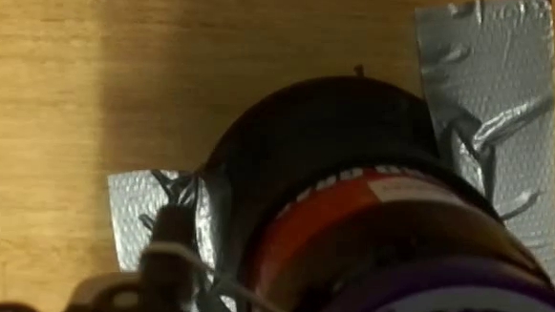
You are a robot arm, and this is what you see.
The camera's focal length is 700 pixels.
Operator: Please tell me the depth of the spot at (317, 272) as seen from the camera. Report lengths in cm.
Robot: 15.1
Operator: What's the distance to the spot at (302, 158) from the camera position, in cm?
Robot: 20.5
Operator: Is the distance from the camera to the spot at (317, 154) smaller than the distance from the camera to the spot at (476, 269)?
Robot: No
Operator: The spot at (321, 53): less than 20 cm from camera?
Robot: No
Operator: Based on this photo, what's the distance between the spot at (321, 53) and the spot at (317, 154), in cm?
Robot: 5.3
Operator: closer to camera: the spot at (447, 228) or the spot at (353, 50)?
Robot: spot at (447, 228)
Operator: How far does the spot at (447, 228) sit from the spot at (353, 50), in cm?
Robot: 10.8
